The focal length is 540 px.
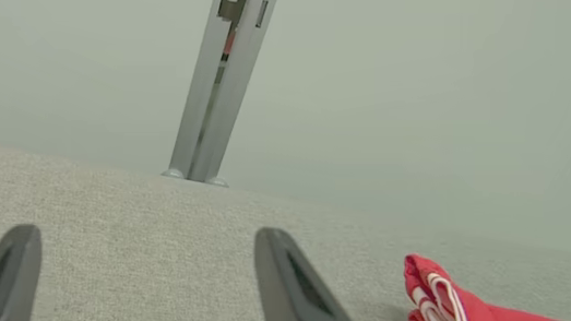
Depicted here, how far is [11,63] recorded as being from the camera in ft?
2.174

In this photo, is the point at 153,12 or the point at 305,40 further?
the point at 305,40

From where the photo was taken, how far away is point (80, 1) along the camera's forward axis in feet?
2.176

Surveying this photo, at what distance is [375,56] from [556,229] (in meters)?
0.483

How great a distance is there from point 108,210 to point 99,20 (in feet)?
1.312

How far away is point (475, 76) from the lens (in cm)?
87.6

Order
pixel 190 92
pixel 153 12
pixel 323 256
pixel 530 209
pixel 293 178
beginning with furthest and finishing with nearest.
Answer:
pixel 530 209 > pixel 293 178 > pixel 190 92 > pixel 153 12 > pixel 323 256

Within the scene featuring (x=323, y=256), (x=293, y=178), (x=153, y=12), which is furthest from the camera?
(x=293, y=178)

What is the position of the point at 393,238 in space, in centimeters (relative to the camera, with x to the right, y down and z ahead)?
(9.0, 6.9, 50.3)

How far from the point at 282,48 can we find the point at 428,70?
0.214 meters

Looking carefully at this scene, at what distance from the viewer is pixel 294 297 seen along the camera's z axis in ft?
0.288

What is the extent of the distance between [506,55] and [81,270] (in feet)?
2.439

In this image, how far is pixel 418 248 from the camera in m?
0.496

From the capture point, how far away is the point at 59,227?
323 mm

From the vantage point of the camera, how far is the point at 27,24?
0.652 meters

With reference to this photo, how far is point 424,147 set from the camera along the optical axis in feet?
2.966

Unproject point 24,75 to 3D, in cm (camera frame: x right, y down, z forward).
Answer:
(-34.4, -12.0, 67.4)

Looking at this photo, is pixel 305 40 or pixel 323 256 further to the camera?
pixel 305 40

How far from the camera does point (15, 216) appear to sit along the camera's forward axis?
317 mm

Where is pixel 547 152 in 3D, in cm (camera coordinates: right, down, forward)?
(39.2, -0.8, 97.4)

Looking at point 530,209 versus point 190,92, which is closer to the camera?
point 190,92

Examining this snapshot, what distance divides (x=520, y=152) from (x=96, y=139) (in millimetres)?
652

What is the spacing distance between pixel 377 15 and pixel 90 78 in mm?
391
